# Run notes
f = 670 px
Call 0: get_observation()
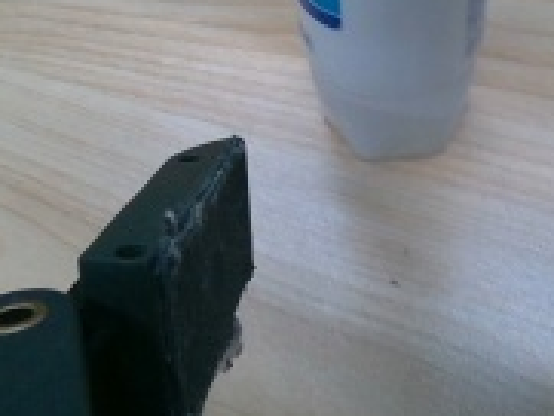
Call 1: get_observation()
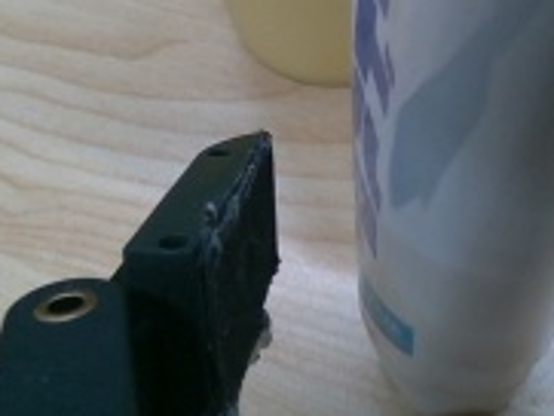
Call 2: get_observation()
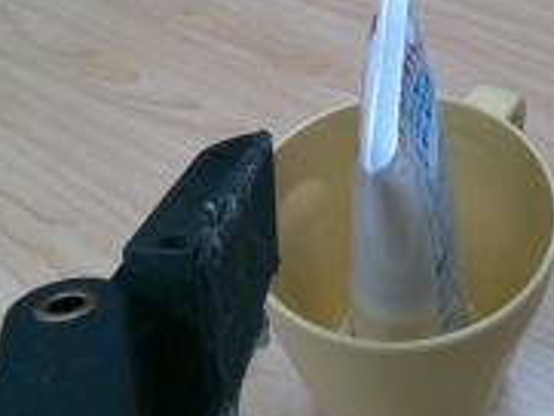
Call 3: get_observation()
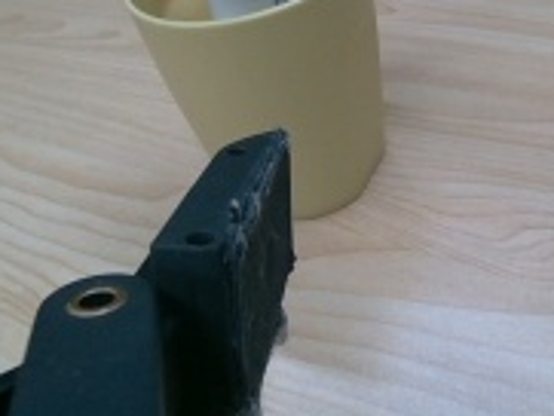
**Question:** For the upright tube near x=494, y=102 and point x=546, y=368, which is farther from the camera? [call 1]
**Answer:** point x=546, y=368

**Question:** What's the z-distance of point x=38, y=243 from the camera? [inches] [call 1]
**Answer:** 7.6

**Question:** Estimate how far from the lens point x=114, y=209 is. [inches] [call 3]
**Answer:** 12.5

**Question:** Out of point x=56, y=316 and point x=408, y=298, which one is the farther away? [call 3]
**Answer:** point x=408, y=298

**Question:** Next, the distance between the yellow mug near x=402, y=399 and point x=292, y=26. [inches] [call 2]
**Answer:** 11.1

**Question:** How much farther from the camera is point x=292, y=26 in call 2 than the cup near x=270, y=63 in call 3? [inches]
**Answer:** 7.5

